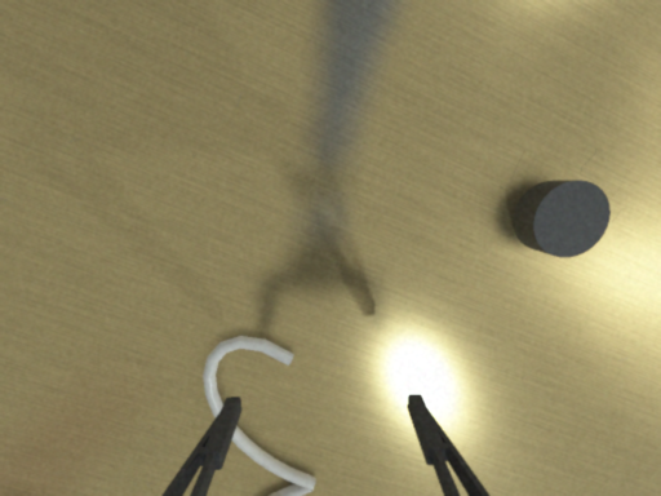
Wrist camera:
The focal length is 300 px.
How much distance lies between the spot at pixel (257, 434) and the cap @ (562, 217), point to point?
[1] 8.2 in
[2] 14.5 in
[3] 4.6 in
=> [1] 8.2 in
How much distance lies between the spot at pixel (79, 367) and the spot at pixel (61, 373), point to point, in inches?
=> 0.4 in.
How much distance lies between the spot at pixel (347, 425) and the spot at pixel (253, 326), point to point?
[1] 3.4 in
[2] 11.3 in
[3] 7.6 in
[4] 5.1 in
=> [1] 3.4 in
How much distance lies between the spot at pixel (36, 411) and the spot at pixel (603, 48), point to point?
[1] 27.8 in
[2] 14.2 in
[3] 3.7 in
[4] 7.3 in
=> [2] 14.2 in
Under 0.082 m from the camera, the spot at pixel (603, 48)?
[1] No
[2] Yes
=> [1] No
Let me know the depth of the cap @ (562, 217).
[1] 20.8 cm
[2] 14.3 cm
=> [2] 14.3 cm
